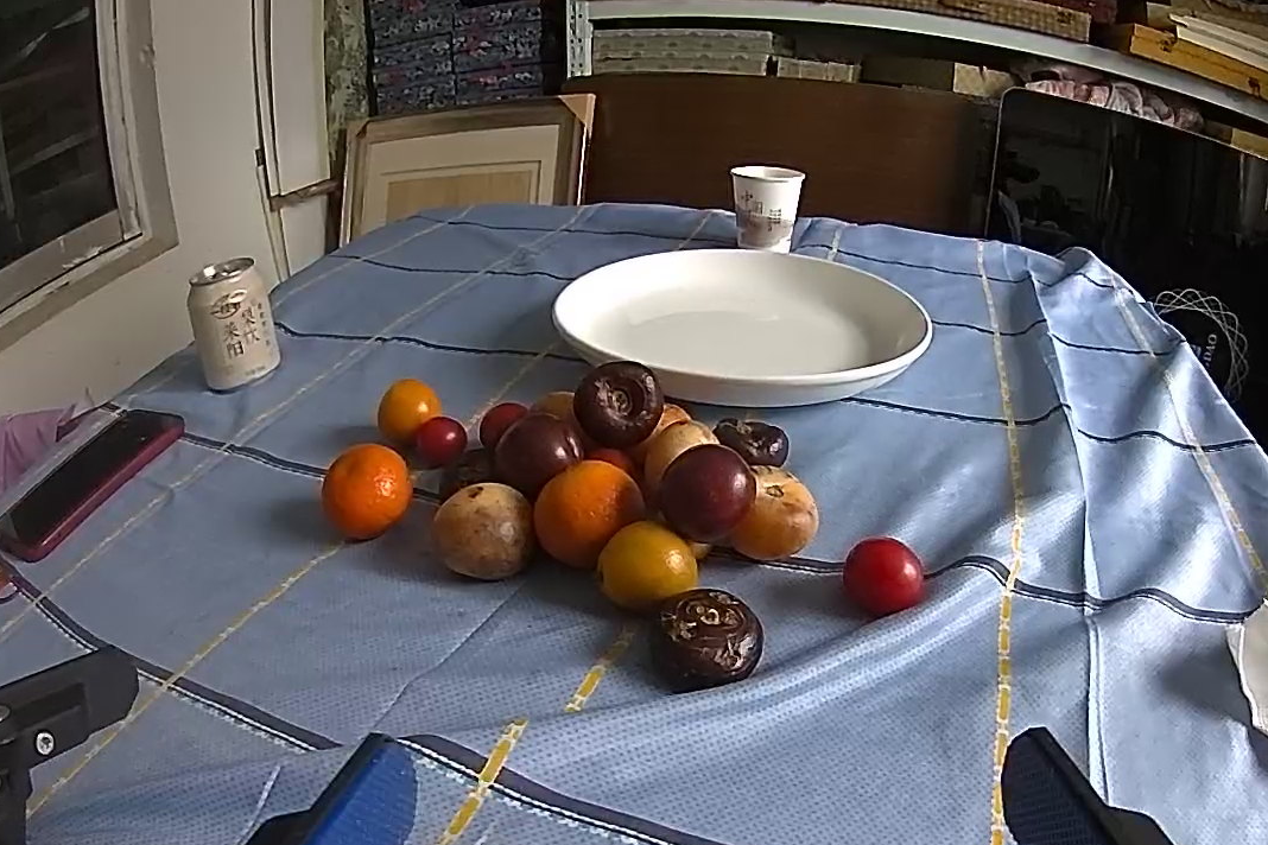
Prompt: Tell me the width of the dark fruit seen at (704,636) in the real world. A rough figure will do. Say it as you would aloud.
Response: four centimetres

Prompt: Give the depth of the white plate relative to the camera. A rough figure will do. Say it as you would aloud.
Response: fifty-three centimetres

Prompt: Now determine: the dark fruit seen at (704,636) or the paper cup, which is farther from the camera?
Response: the paper cup

